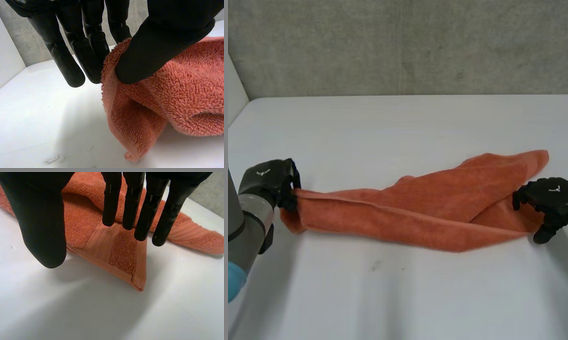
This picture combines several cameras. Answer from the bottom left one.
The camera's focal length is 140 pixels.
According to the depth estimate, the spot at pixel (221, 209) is 0.508 m from the camera.
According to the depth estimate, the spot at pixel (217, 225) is 0.458 m from the camera.
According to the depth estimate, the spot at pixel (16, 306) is 0.139 m from the camera.
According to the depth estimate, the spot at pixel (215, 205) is 0.515 m from the camera.
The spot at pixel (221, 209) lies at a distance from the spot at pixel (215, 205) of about 0.027 m.
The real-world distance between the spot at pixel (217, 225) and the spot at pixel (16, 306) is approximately 0.574 m.
